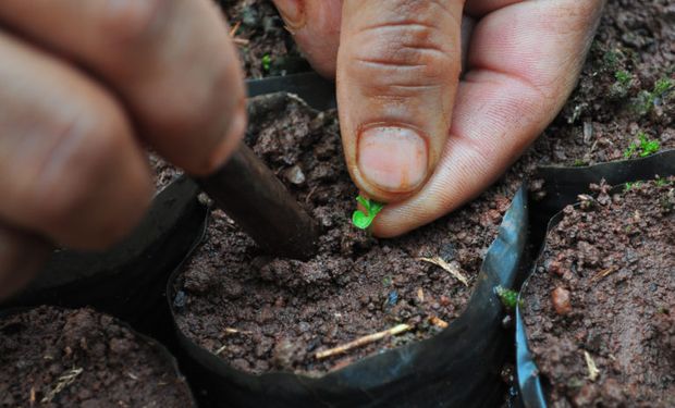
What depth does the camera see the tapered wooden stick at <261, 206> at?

0.217 metres.

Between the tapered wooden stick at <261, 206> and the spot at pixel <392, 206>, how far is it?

0.046 metres.

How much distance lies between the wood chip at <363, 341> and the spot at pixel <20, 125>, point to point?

0.105 metres.

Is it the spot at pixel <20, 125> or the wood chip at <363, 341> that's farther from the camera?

The wood chip at <363, 341>.

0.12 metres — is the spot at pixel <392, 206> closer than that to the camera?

No.

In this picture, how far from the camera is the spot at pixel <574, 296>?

0.239 metres.

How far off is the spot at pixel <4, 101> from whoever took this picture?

0.149 metres.

